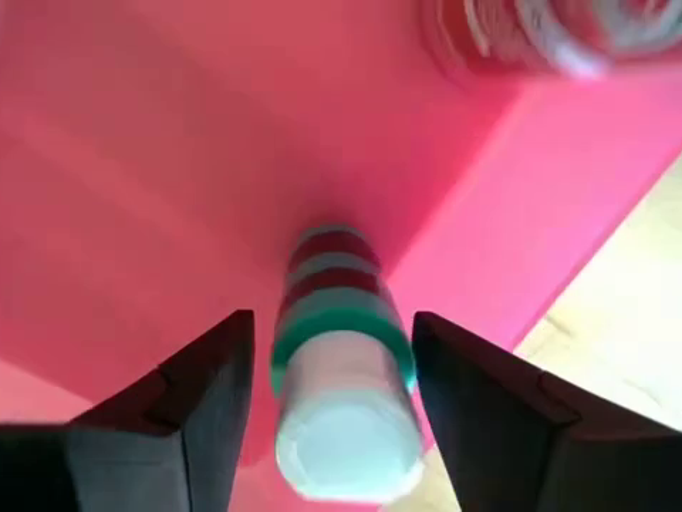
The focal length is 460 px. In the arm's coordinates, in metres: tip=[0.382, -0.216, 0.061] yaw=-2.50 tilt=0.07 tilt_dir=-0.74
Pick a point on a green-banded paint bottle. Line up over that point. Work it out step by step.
Green-banded paint bottle: at (338, 384)
Where the gripper would land: (339, 330)
Gap right in the image ≈ -0.003 m
Gap up in the image ≈ 0.007 m (measured parallel to the ground, though from here the point appears below the landing spot)
Image right, in the arm's axes = (cos(yaw), sin(yaw)) = (cos(-2.50), sin(-2.50)) = (-0.801, -0.598)
Image up, in the arm's axes = (-sin(yaw), cos(yaw)) = (0.598, -0.801)
Move = gap right × image right + gap up × image up = -0.003 × (-0.801, -0.598) + 0.007 × (0.598, -0.801) = (0.007, -0.004) m
New position = tip + move = (0.382, -0.216) + (0.007, -0.004) = (0.389, -0.220) m
Distance to move = √(0.007² + (-0.004)²) = 0.008 m
Lined up before moving (within 0.02 m)? 0.008 < 0.02, so yes
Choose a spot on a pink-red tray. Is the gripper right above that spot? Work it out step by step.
Pink-red tray: at (127, 214)
Where the gripper would land: (339, 330)
Gap right in the image ≈ -0.075 m
Gap up in the image ≈ 0.013 m
Image right, in the arm's axes = (cos(yaw), sin(yaw)) = (cos(-2.50), sin(-2.50)) = (-0.801, -0.598)
Image up, in the arm's axes = (-sin(yaw), cos(yaw)) = (0.598, -0.801)
Move = gap right × image right + gap up × image up = -0.075 × (-0.801, -0.598) + 0.013 × (0.598, -0.801) = (0.068, 0.034) m
New position = tip + move = (0.382, -0.216) + (0.068, 0.034) = (0.450, -0.182) m
Distance to move = √(0.068² + 0.034²) = 0.076 m
Lined up (within 0.02 m)? 0.076 ≥ 0.02, so no
